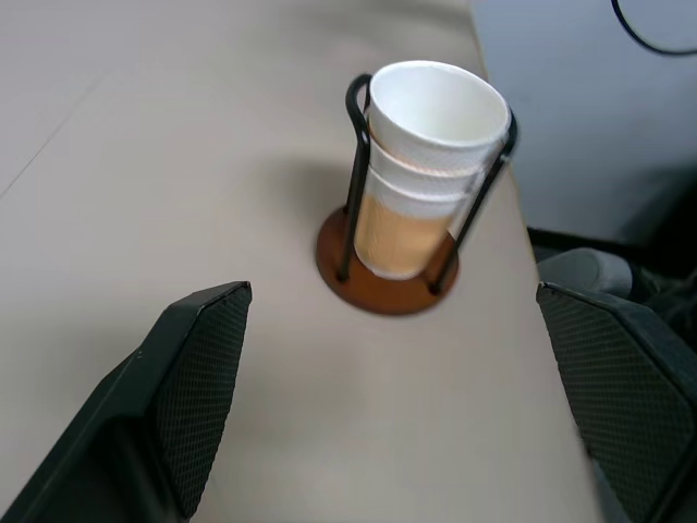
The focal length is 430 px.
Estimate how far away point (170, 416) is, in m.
0.062
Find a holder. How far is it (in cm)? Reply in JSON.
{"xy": [378, 294], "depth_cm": 29.2}
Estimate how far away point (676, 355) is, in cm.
6.5
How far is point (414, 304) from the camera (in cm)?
29.1
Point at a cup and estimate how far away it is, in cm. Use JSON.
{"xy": [437, 117], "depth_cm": 24.3}
